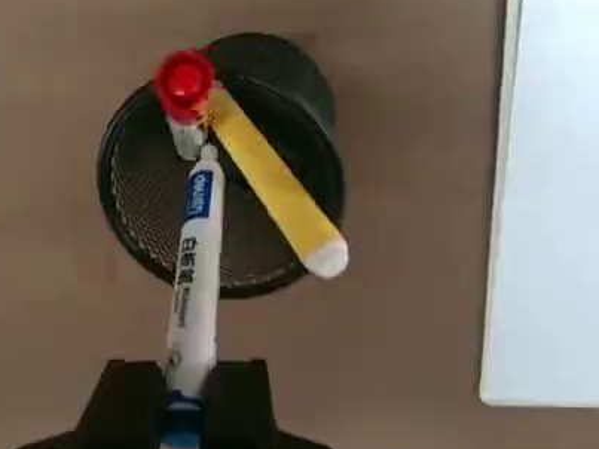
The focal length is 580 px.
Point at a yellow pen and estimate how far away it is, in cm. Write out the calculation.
Location: (272, 191)
Endpoints: (256, 195), (291, 172)
Apparent span = sqrt((291 - 256)**2 + (195 - 172)**2) = 42 px
True span ~ 1.5 cm
Distance from the camera = focal length * true span / apparent span = 580 * 1.5 / 42 = 20.7 cm
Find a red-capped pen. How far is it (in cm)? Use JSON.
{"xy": [185, 88], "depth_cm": 17.3}
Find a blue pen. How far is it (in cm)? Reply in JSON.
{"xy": [190, 271], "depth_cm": 16.9}
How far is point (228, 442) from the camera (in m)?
0.110
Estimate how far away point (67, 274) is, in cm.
35.0
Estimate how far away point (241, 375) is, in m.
0.135
